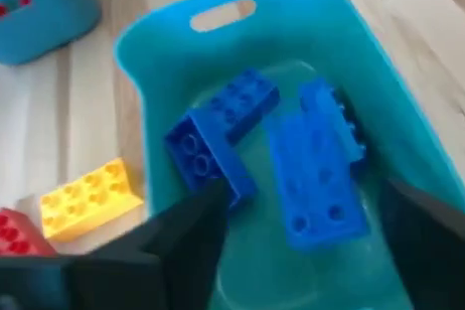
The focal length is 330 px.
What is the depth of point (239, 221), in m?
0.212
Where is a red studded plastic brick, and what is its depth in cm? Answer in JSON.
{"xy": [9, 236], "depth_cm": 21.8}
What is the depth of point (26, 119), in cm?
30.0
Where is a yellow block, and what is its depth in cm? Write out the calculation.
Location: (96, 198)
Edge pixels: (42, 225), (129, 182)
Apparent size = √((129 - 42)² + (225 - 182)²) = 97 px
Real size ≈ 6.2 cm
Depth = focal length · real size / apparent size = 330 · 6.2 / 97 = 21.1 cm
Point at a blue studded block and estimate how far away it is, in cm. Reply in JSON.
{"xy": [324, 217], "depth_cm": 16.6}
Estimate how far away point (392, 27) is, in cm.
27.5
